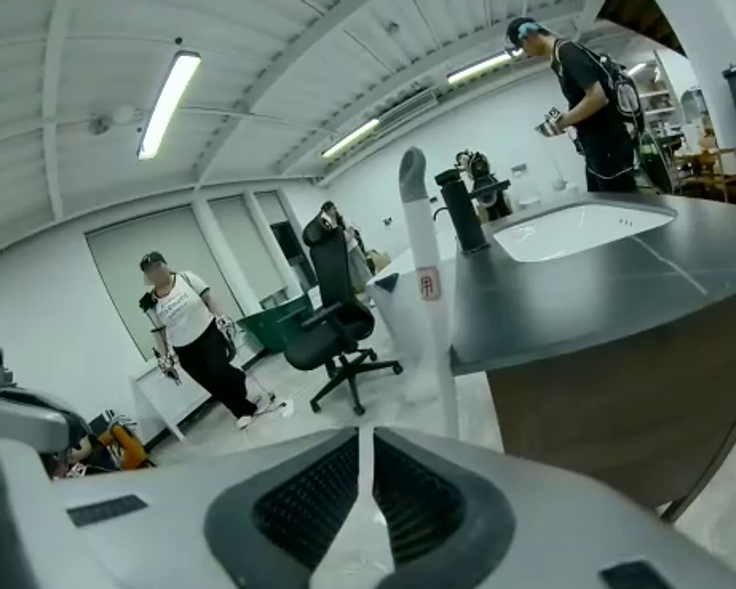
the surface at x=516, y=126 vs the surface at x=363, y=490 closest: the surface at x=363, y=490
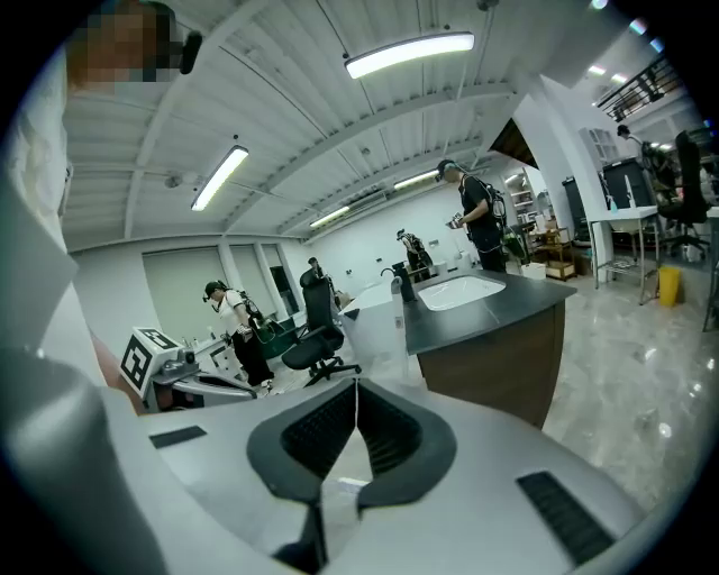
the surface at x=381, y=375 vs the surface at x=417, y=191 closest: the surface at x=381, y=375
